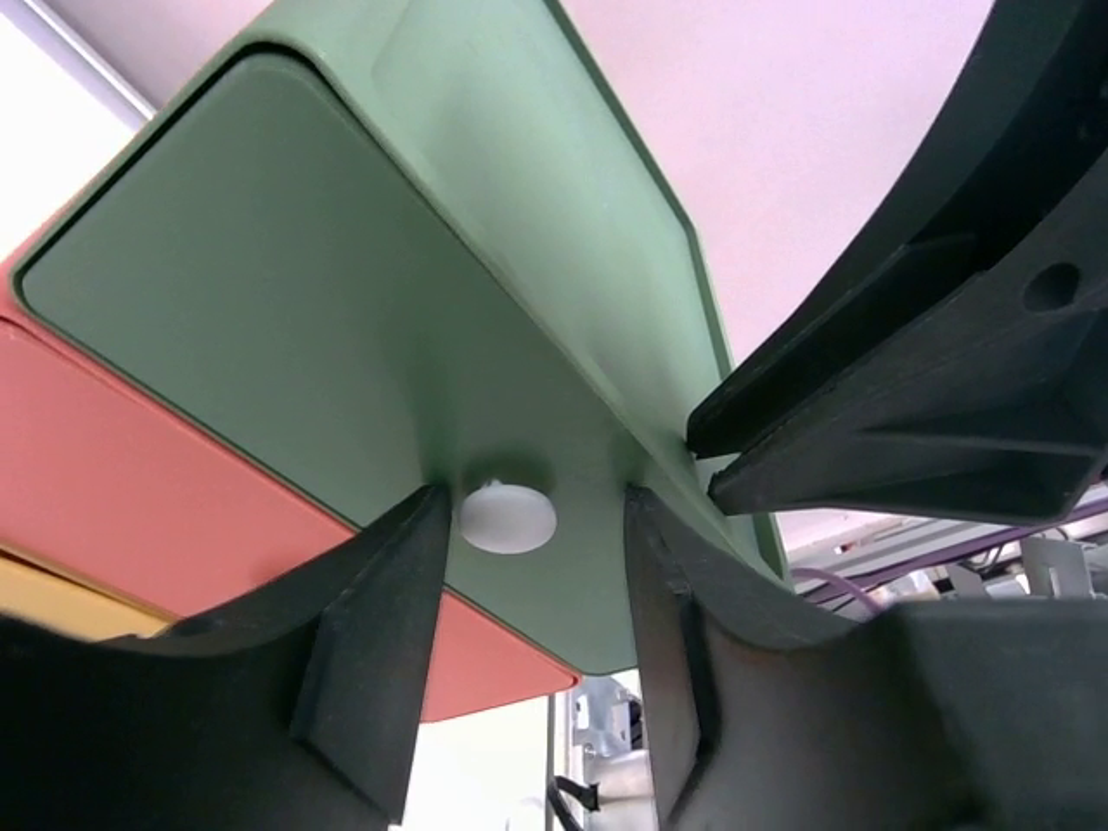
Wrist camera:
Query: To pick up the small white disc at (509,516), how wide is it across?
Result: 20 millimeters
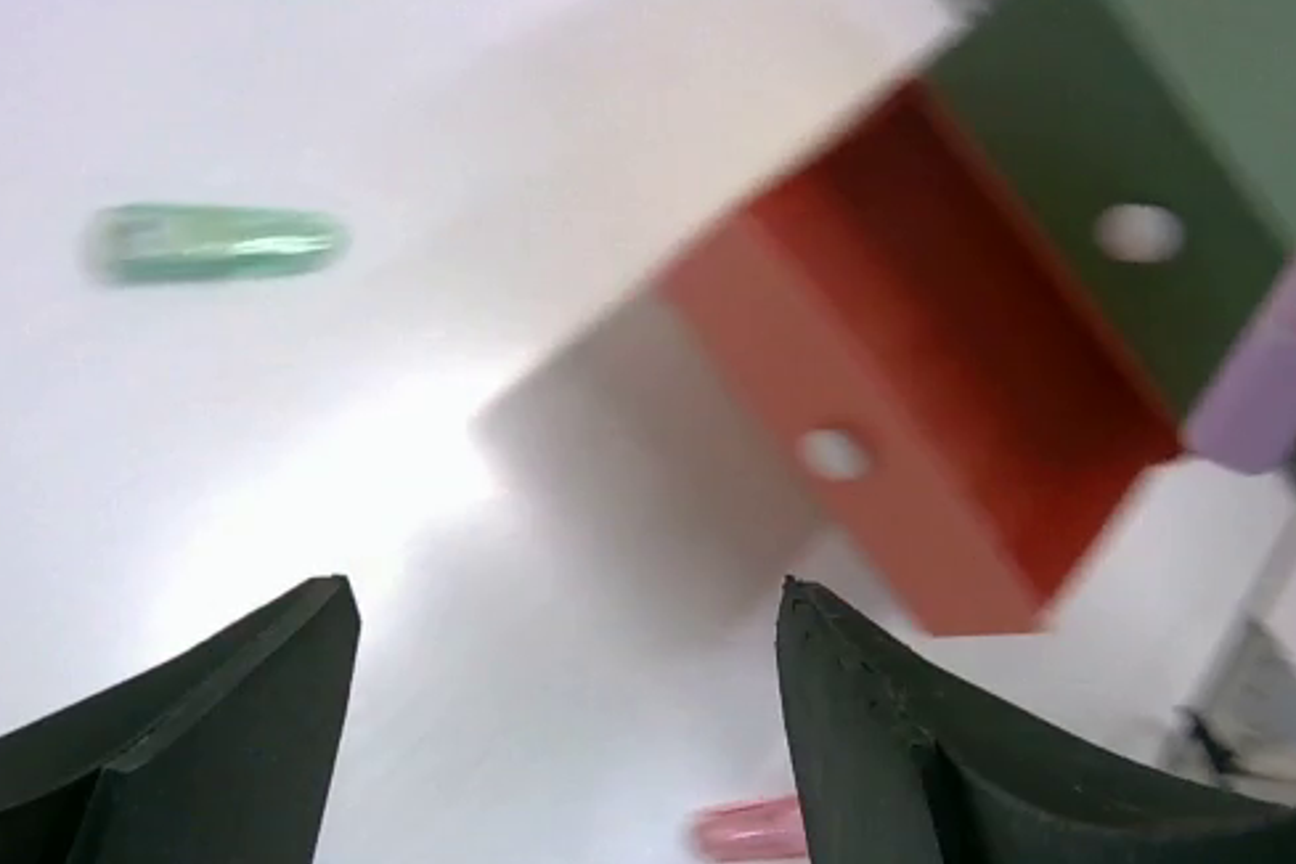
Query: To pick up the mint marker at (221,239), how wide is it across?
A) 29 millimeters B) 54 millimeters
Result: A
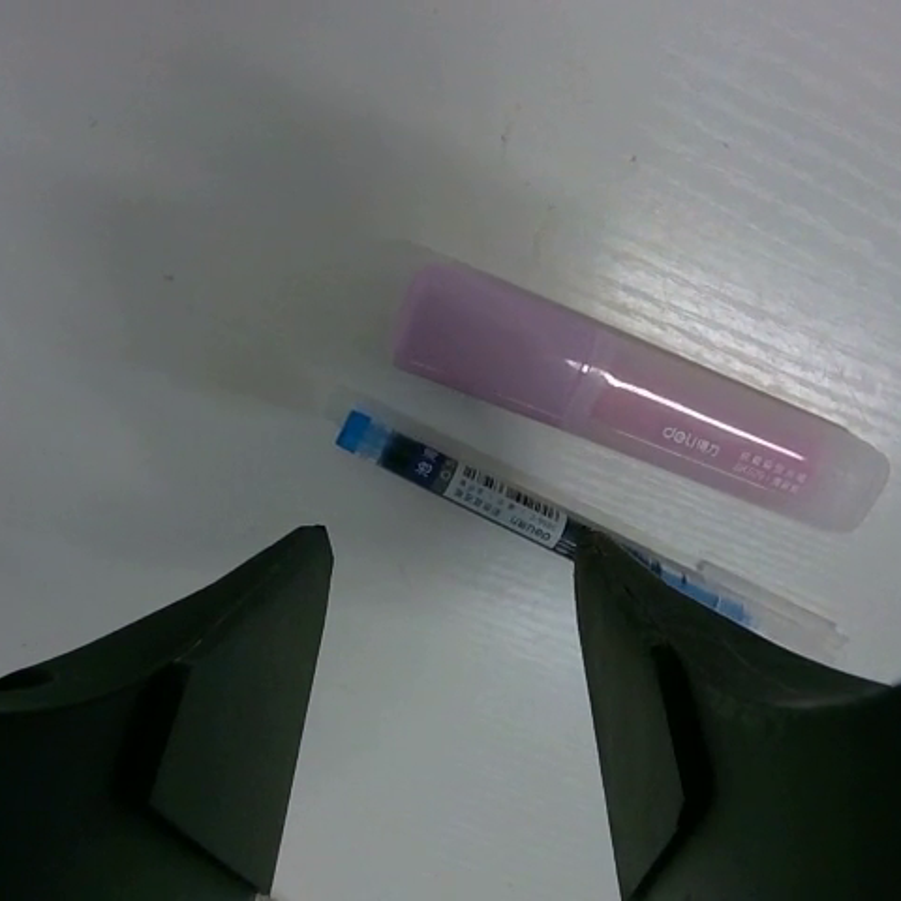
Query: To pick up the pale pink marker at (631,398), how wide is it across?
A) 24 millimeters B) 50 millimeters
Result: A
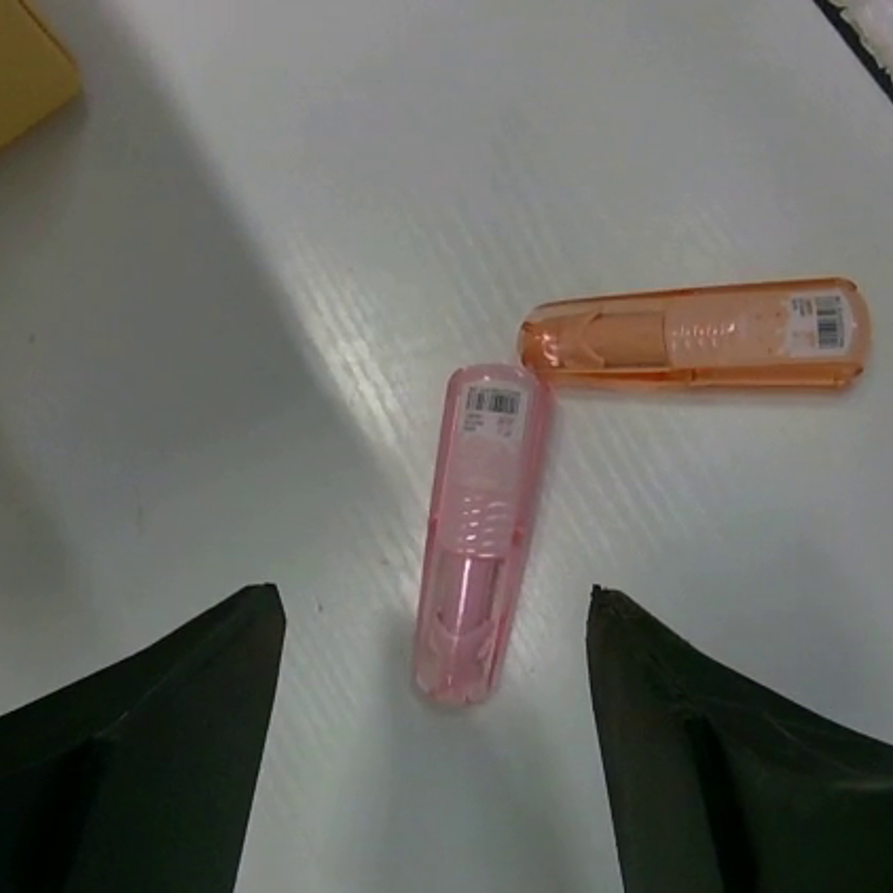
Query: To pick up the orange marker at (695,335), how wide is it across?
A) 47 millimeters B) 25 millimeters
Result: B
